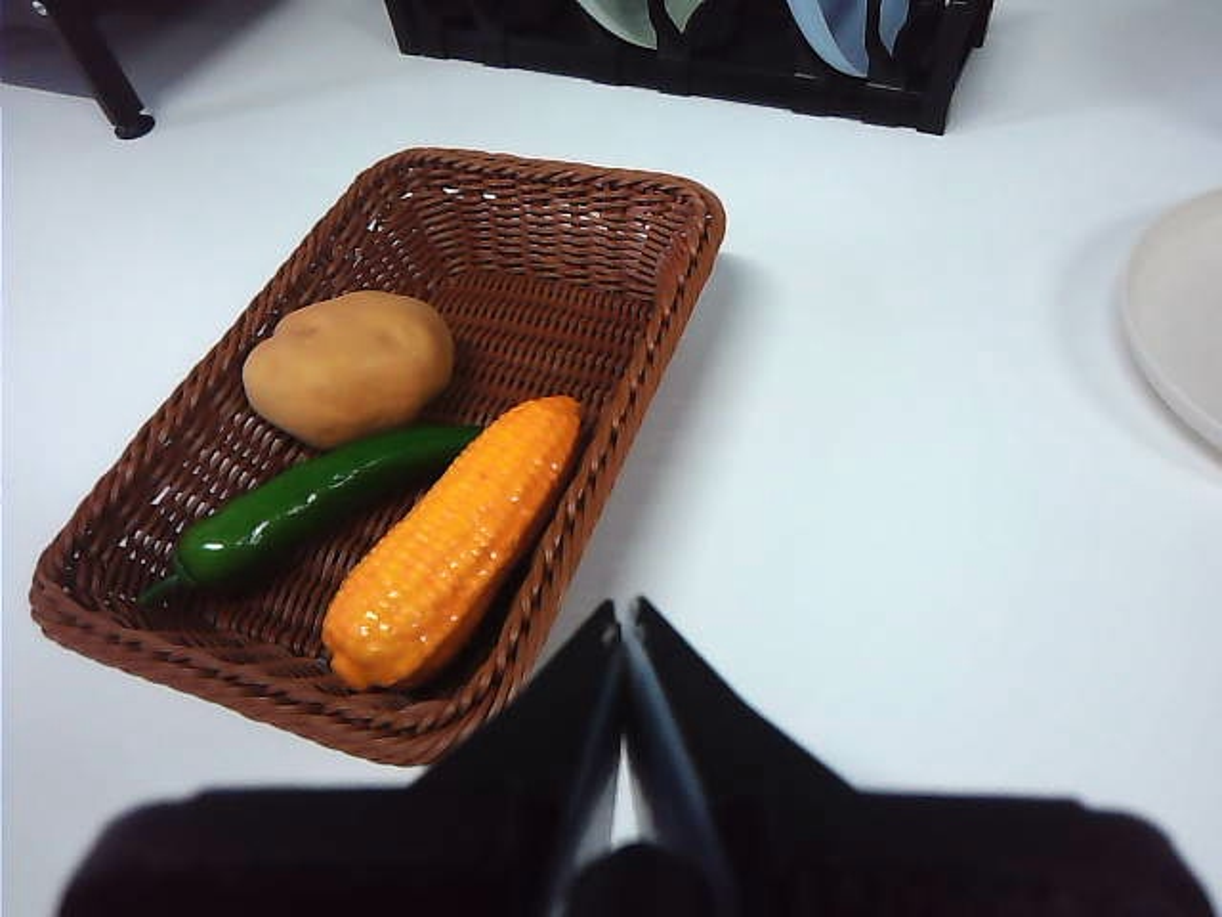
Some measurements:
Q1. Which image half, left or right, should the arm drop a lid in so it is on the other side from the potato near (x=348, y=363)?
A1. right

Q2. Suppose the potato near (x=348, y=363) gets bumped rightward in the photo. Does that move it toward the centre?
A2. yes

